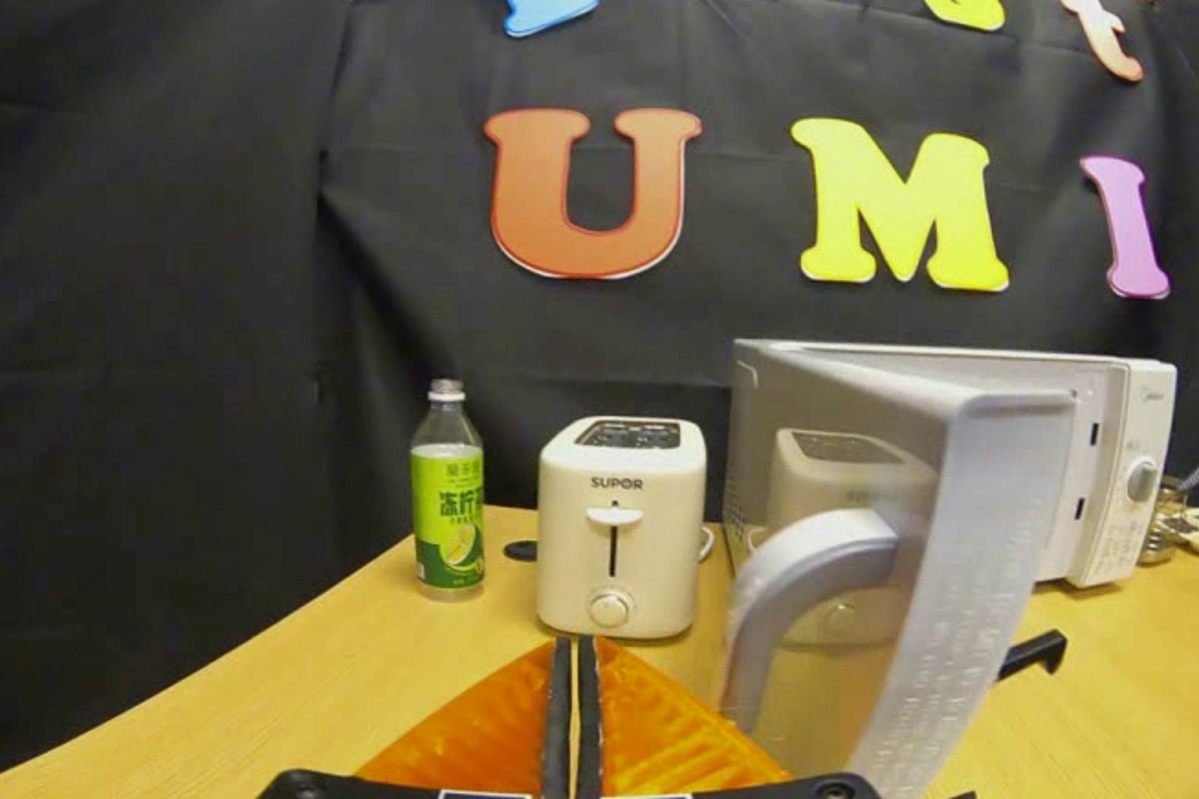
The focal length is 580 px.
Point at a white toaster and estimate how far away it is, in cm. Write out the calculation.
Position in the image: (626, 462)
Endpoints: (539, 525), (702, 529)
Size in pixels = sqrt((702 - 539)^2 + (529 - 525)^2) = 163 px
True size: about 11.4 cm
Distance = focal length * true size / size in pixels = 580 * 11.4 / 163 = 40.6 cm
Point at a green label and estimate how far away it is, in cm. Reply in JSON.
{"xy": [446, 477], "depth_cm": 45.0}
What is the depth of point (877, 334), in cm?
73.1
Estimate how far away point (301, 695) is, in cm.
28.8
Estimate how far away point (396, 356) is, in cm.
82.4
